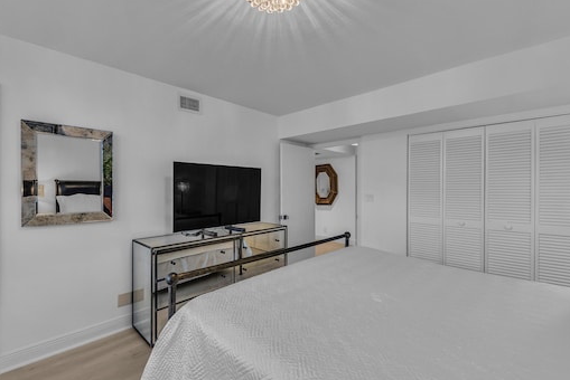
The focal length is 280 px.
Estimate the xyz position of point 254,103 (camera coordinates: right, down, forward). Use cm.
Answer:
(-40, -109, 351)

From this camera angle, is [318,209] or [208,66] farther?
[318,209]

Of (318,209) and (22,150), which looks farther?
(318,209)

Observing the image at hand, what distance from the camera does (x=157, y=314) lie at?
2.26 meters

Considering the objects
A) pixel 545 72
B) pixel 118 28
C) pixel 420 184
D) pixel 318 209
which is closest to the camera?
pixel 118 28

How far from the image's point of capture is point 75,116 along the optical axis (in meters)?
2.20

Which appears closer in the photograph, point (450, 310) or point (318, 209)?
point (450, 310)

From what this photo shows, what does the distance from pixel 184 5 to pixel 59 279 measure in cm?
224

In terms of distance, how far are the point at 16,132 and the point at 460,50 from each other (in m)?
3.40

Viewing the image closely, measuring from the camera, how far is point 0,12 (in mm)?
1607

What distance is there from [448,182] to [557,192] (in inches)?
33.8

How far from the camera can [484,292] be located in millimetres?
1774

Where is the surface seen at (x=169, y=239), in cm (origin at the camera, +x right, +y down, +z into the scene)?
(-112, 48, 261)

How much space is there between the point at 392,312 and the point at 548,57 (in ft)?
7.32

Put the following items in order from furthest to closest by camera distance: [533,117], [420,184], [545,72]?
[420,184]
[533,117]
[545,72]

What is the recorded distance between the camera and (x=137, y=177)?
258 centimetres

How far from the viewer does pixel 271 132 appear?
4056mm

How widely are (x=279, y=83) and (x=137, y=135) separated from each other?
4.91ft

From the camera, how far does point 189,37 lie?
6.49 ft

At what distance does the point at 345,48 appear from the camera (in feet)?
7.33

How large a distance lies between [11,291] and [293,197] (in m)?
3.23

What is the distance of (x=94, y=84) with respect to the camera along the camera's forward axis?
2.30 metres

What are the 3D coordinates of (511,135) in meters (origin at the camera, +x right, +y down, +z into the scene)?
(2.22, -0.54, 3.02)
